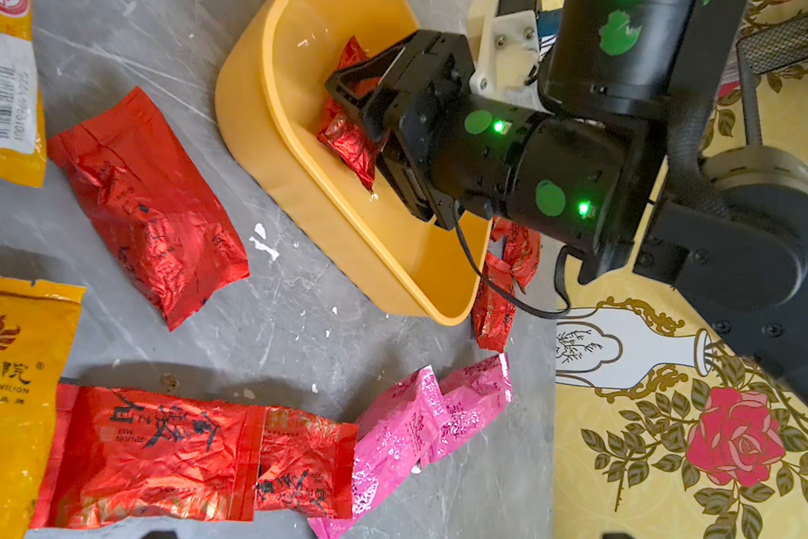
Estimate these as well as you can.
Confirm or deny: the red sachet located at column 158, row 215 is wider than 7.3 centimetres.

no

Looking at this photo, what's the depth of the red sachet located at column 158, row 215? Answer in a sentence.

The red sachet located at column 158, row 215 has a depth from the camera of 21.0 centimetres.

